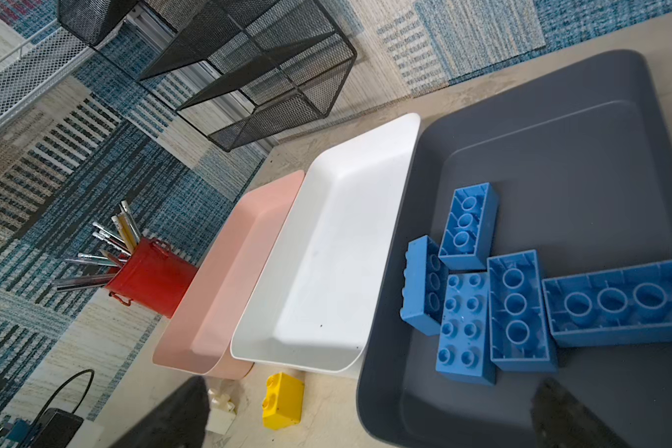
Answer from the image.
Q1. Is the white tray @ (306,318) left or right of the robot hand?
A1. Left, that's it.

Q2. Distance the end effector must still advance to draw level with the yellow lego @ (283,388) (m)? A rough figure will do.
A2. About 0.13 m, forward only.

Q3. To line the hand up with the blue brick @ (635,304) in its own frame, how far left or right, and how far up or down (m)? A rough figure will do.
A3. In gripper coordinates, pointing the fingers straight at the blue brick @ (635,304) calls for a shift of 0.14 m to the right and 0.03 m down.

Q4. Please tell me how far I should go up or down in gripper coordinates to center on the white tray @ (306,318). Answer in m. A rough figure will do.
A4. The TCP, moving up or down in gripper coordinates to center on the white tray @ (306,318), needs to go 0.17 m down.

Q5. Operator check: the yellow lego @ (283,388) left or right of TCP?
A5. That's left.

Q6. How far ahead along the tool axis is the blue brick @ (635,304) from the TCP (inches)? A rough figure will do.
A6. 3 in forward.

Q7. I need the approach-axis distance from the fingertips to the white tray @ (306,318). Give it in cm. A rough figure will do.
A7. Close to 20 cm.

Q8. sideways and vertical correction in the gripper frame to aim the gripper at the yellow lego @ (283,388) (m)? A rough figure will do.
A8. The gripper should go 0.07 m to the left and 0.17 m down.

